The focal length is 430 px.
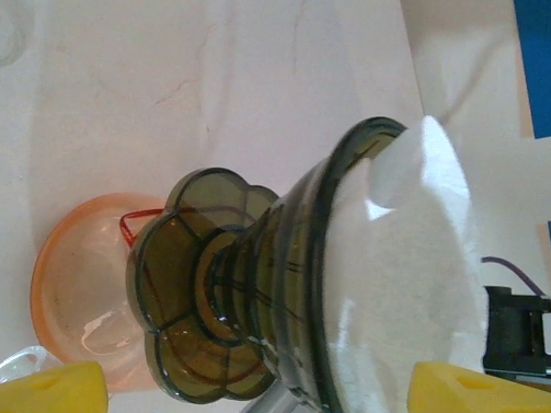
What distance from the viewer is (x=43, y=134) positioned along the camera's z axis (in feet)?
0.692

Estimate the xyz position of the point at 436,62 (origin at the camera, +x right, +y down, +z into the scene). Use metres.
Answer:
(0.243, -0.217, 0.672)

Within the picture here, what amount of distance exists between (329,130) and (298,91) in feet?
0.184

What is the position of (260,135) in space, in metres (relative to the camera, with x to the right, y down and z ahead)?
(-0.013, -0.057, 0.346)

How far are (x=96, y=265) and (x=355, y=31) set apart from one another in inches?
15.98

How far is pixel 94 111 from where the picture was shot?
0.235m

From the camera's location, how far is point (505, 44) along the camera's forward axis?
0.618m

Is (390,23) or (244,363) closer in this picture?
(244,363)

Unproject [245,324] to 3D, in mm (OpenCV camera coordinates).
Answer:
(-10, 38, 137)

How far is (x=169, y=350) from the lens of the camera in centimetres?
14.7

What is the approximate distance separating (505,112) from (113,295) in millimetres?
618

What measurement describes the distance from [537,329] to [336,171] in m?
0.354

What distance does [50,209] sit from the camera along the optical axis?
0.210 m

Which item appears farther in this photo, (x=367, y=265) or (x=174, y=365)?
(x=174, y=365)

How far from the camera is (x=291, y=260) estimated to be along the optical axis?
0.103 m

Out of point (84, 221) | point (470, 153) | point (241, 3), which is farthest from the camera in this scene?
point (470, 153)

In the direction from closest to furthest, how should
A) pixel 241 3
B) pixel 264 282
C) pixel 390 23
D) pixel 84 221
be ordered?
1. pixel 264 282
2. pixel 84 221
3. pixel 241 3
4. pixel 390 23

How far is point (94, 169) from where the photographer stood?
0.231 metres

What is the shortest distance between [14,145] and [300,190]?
159mm

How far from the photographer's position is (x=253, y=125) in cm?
34.1

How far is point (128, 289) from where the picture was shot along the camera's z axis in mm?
142

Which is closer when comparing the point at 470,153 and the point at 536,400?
the point at 536,400

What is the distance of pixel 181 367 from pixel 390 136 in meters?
0.105
